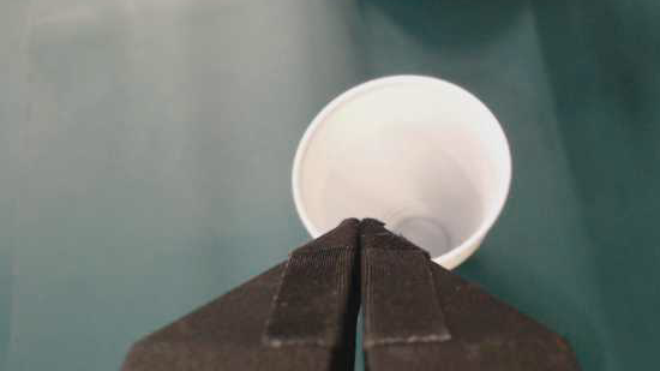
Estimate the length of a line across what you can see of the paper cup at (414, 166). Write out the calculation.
Actual size: about 8.1 cm
Edge pixels: (300, 140), (509, 189)
Size in pixels = sqrt((509 - 300)^2 + (189 - 140)^2) = 215 px
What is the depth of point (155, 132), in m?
0.391
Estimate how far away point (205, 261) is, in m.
0.359
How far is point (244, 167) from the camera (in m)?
0.376
